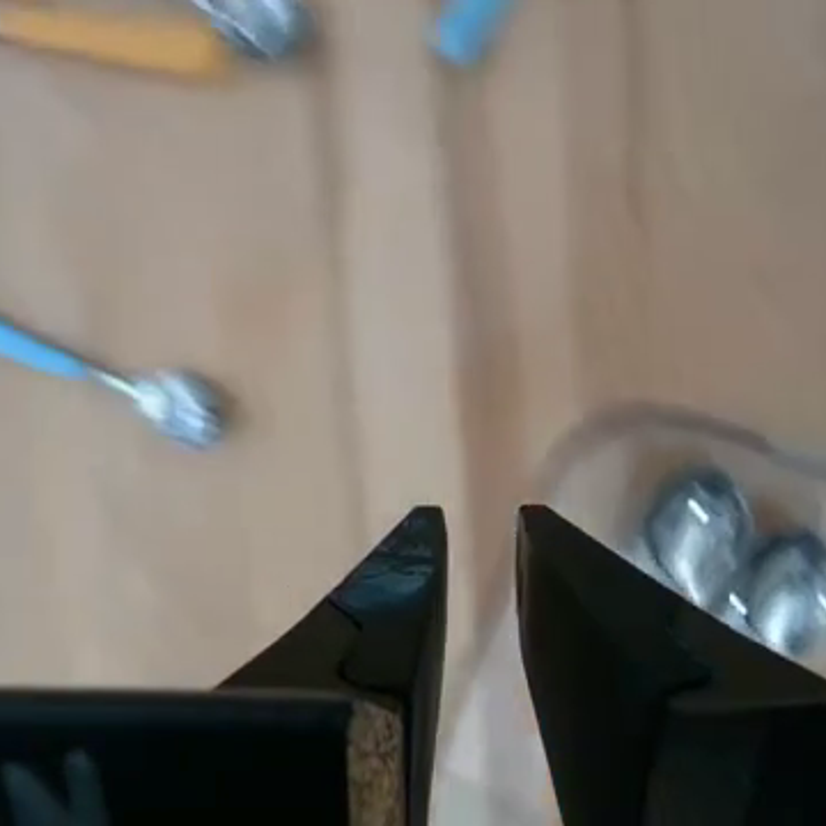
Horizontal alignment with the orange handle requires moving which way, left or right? The orange handle? left.
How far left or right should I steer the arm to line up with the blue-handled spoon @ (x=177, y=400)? For the blue-handled spoon @ (x=177, y=400): 4 inches left.
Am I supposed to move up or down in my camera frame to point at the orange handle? Shift up.
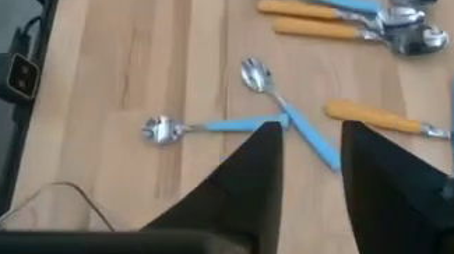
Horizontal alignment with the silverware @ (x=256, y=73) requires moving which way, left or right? The silverware @ (x=256, y=73)? left.
